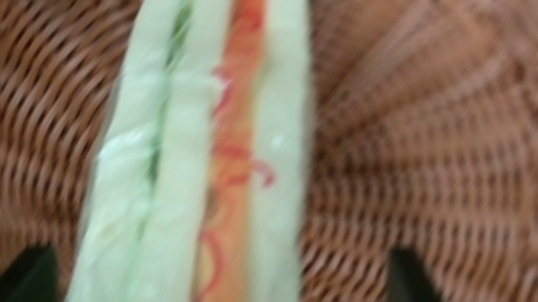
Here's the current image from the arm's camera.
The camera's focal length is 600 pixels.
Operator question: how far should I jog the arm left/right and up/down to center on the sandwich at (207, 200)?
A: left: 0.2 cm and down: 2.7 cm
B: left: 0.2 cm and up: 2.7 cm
B
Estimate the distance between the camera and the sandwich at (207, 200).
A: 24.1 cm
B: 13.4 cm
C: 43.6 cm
B
